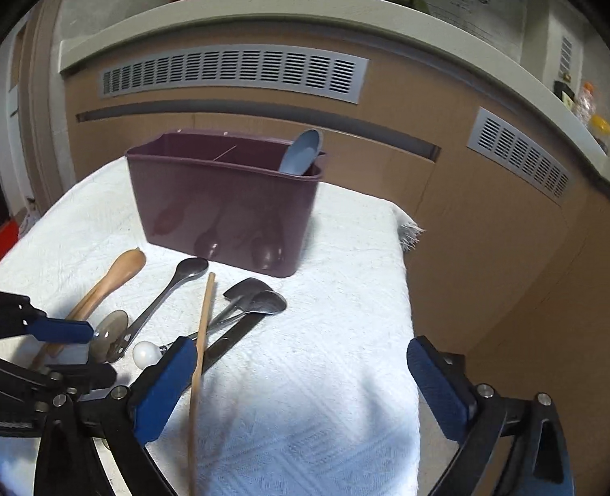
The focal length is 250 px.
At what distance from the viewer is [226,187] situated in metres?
0.18

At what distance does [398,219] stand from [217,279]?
323mm

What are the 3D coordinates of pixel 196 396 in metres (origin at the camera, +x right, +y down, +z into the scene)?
(-0.073, 0.098, 0.134)

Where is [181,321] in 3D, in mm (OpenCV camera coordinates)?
(-101, 59, 181)

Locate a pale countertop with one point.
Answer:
[344,14]

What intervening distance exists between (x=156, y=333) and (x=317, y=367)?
13.2 centimetres

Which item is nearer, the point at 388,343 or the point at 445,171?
the point at 388,343

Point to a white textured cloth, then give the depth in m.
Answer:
(303, 395), 0.153 m

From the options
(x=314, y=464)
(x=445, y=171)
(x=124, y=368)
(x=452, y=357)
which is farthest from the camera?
(x=452, y=357)

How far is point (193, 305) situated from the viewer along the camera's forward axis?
0.642 feet

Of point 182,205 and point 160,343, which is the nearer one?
point 160,343

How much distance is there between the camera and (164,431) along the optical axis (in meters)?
0.11

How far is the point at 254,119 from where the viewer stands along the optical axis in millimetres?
386

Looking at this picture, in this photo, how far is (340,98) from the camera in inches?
13.40

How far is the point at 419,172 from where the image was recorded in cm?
38.3

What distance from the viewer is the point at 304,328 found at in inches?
7.80

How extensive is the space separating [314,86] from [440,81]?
20.2 cm

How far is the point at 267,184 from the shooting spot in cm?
17.7

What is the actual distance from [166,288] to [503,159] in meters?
0.53
